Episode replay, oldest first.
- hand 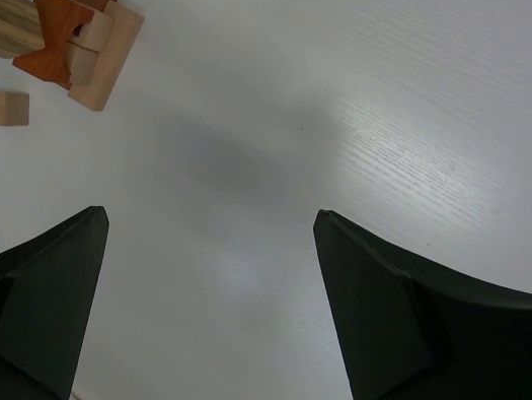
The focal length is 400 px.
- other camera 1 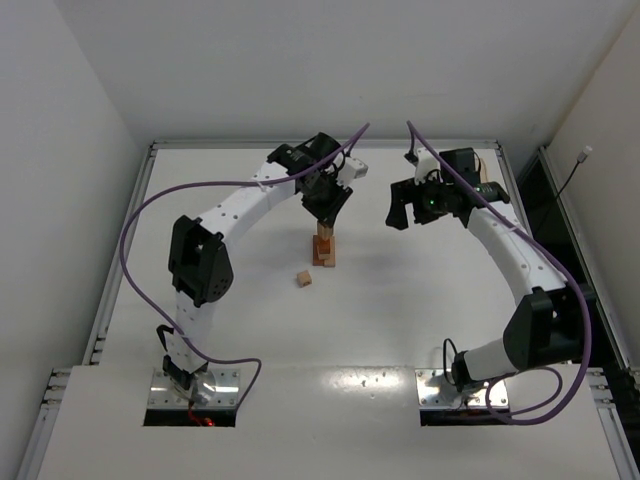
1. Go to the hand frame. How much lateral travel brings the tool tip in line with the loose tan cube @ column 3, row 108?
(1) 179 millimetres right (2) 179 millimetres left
2
